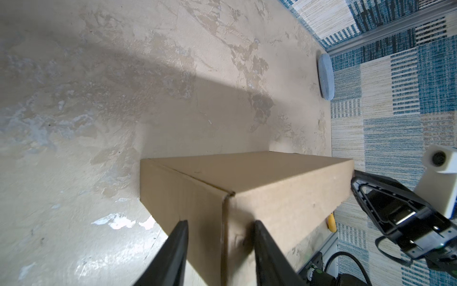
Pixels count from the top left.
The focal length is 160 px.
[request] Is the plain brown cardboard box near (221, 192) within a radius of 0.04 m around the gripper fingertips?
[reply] Yes.
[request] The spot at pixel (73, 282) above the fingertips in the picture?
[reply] No.
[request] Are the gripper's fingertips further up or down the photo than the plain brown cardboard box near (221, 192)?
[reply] Down.
